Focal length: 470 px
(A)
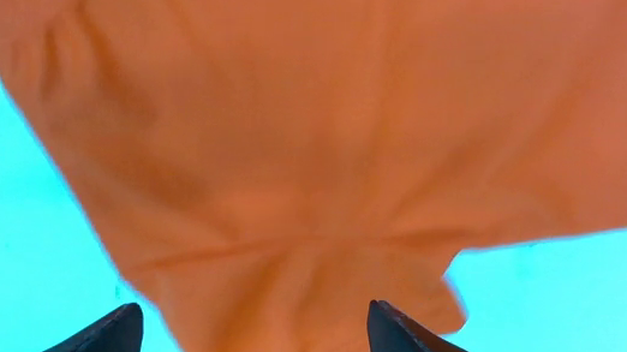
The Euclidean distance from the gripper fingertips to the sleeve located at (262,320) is 132 millimetres.
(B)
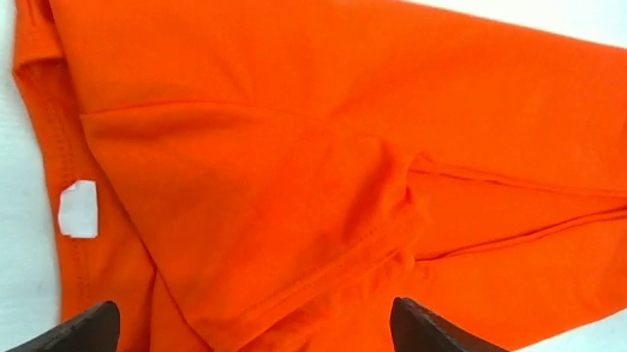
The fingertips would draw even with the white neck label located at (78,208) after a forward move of 71 millimetres.
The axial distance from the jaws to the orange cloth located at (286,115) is 133 millimetres.
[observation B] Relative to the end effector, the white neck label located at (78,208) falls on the left.
